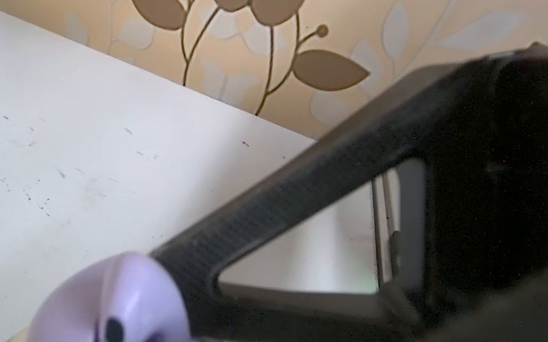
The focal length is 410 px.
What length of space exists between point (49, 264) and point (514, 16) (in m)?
0.604

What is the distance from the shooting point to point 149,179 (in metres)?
0.420

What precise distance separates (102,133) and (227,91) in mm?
276

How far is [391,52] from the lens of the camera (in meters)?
0.628

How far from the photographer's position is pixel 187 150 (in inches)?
19.22

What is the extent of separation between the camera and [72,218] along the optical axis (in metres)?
0.339

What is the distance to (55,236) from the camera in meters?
0.318

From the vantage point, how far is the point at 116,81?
1.820 feet

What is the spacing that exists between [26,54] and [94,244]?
0.353 meters

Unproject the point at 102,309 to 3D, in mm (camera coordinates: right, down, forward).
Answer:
(-29, 22, 65)

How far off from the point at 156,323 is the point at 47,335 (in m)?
0.019

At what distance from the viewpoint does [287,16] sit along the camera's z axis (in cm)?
62.2

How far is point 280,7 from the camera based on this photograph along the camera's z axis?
617 mm

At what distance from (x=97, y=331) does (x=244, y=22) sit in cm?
61.6

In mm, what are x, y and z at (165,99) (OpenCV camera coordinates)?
(-156, -95, 563)

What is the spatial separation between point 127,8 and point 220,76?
0.611 ft

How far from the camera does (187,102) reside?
0.581m

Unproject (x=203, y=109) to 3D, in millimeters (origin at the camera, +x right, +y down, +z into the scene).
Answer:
(-105, -83, 580)
